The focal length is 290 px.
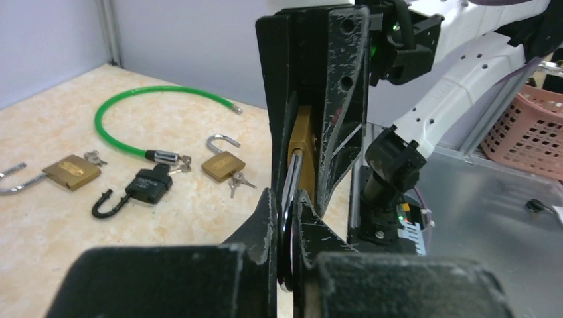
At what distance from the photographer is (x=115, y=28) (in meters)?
0.788

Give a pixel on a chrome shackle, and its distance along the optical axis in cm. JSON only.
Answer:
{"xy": [290, 192], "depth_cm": 13.3}

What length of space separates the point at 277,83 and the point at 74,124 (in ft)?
1.849

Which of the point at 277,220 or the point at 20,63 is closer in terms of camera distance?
the point at 277,220

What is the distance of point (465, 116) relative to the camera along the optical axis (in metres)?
0.715

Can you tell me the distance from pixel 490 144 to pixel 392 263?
901 mm

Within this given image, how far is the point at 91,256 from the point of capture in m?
0.034

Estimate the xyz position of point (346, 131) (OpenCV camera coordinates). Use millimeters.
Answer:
(41, -19, 193)

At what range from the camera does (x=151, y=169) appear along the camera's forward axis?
1.679ft

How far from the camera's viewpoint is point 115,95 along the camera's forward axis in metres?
0.650

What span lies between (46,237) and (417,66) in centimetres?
50.0

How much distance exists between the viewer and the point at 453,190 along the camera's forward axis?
632mm

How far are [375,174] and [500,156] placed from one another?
1.530 feet

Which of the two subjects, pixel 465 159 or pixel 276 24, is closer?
pixel 276 24

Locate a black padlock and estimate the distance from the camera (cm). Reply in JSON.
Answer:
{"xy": [149, 185], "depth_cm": 44.8}

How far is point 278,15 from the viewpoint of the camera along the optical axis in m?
0.176

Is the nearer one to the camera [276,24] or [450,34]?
[276,24]

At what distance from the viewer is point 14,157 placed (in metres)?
0.472

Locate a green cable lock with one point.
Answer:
[99,118]

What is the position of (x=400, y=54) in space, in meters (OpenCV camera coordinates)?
(0.105, -0.096, 0.263)

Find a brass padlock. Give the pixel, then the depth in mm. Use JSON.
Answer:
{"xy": [304, 146], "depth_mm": 161}
